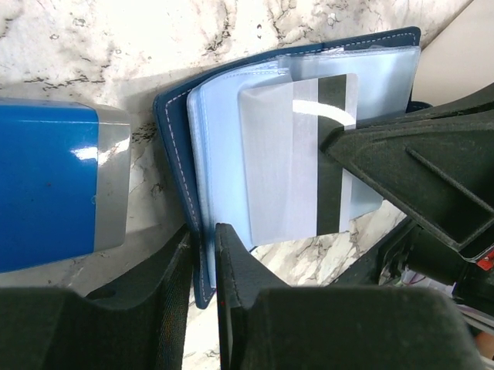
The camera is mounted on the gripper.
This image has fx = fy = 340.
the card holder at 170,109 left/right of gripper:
Left
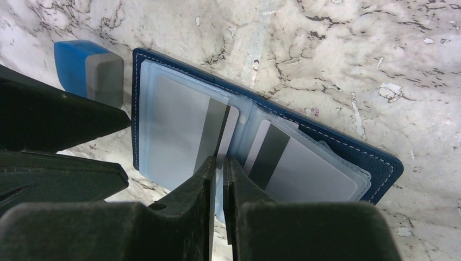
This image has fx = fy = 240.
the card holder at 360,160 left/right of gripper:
Right
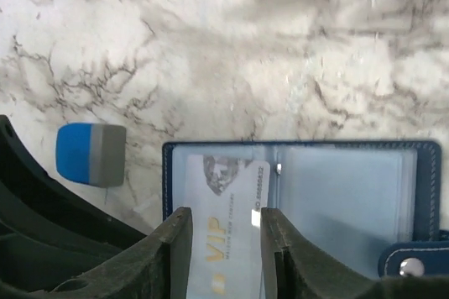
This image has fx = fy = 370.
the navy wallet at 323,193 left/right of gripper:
Right
